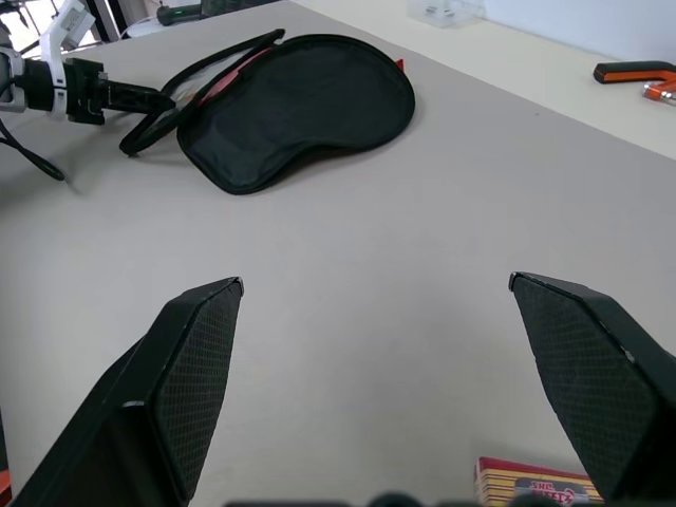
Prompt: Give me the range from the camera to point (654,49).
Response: ~0.510 m.

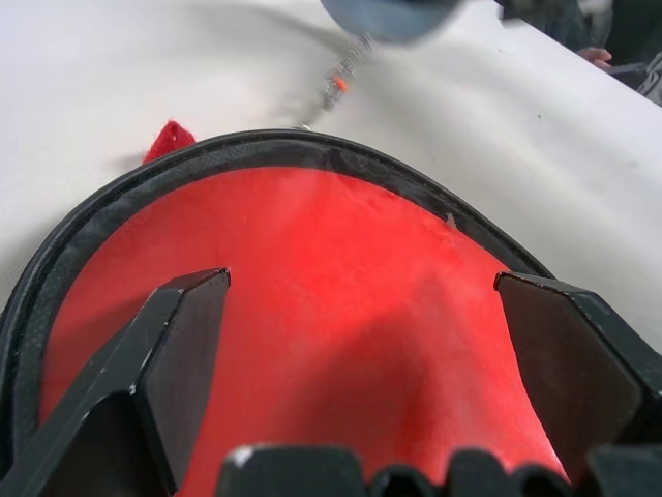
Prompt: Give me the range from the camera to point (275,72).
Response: ~0.210 m.

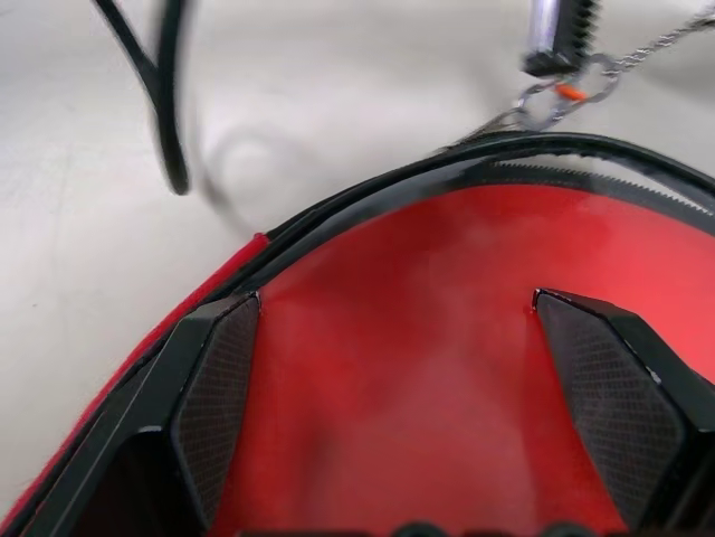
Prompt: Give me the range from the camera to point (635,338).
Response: ~0.070 m.

